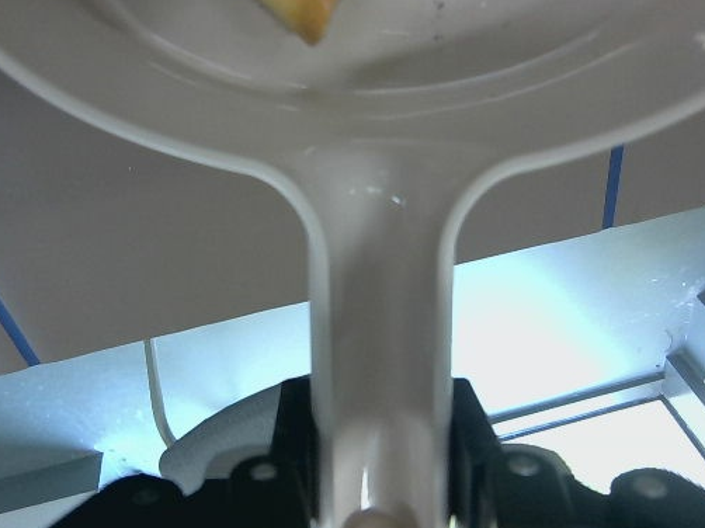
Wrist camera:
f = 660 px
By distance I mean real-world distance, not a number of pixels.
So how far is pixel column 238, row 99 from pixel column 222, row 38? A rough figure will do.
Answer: 2 centimetres
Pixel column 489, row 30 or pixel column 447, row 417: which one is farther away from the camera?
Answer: Pixel column 489, row 30
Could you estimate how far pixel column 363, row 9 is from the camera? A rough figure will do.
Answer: 18 centimetres
